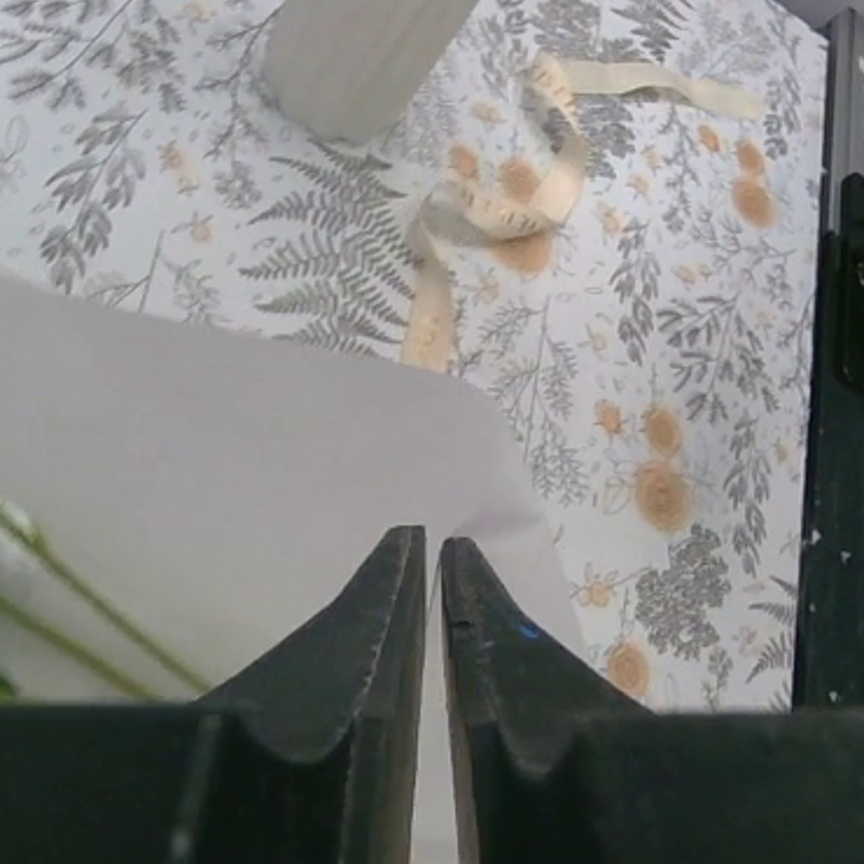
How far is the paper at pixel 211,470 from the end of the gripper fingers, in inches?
Approx. 10.9 inches
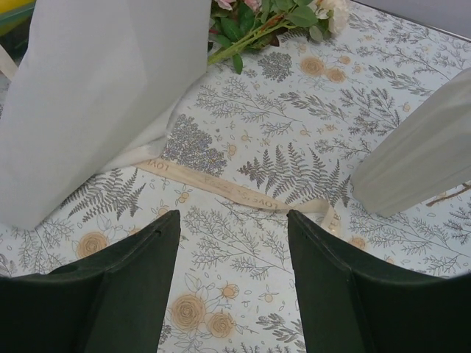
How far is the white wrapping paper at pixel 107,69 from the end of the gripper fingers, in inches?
Approx. 10.1 inches
